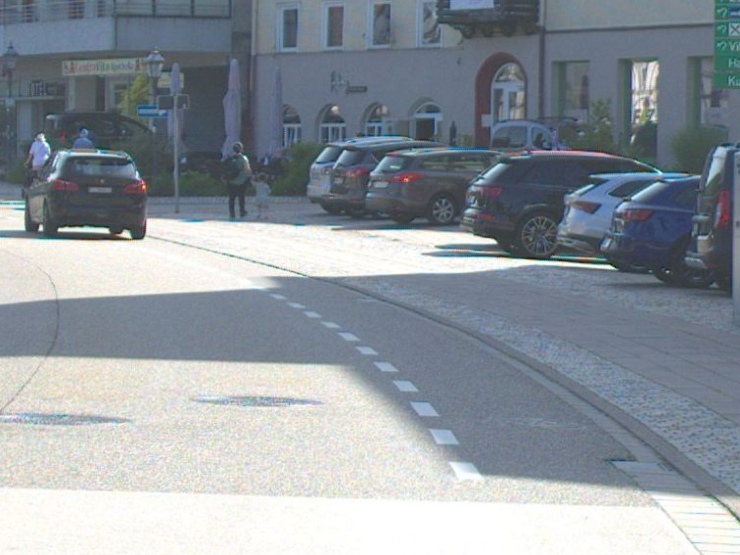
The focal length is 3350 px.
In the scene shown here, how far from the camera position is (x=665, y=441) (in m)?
19.7

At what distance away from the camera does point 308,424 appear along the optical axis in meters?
19.9

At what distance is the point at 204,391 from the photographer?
21.9m

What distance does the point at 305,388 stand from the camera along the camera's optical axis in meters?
22.6

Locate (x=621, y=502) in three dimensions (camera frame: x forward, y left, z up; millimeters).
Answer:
(15828, -1187, -1053)

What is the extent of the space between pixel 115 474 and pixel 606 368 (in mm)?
9982

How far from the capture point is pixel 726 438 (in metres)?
19.9

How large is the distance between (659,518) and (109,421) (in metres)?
5.13

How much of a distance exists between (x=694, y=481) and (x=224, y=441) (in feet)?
8.93

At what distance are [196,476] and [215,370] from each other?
25.4 ft

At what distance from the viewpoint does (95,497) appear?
15365 millimetres

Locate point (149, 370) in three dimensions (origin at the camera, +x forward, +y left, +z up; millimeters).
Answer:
(23906, 1574, -658)

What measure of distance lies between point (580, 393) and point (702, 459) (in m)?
4.53

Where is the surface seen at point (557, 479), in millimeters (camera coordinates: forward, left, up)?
(16985, -951, -1013)

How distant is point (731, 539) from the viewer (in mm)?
14499

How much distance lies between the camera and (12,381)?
2250cm

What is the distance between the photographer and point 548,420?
68.2 feet
